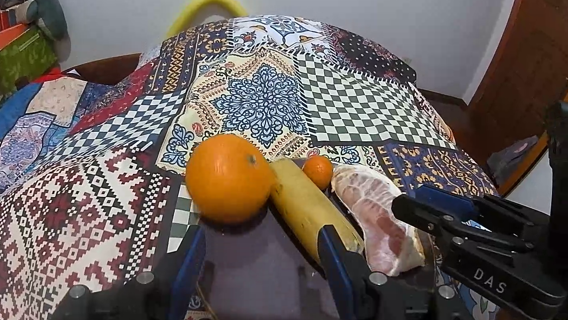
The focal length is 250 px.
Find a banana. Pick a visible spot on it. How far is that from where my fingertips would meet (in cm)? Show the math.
Where the fingertips would meet: pixel (262, 232), depth ≈ 13.1 cm
Banana: pixel (310, 214), depth ≈ 16.8 cm
Forward = object depth − fingertip depth = 16.8 − 13.1 = 3.7 cm
Right of the fingertips ≈ 3.4 cm
Down from the fingertips ≈ -0.2 cm
Total distance = √(forward² + right² + down²) = √(3.7² + 3.4² + (-0.2)²) = 5.0 cm
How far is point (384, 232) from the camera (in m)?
0.174
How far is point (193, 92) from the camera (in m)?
0.300
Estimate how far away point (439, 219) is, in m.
0.116
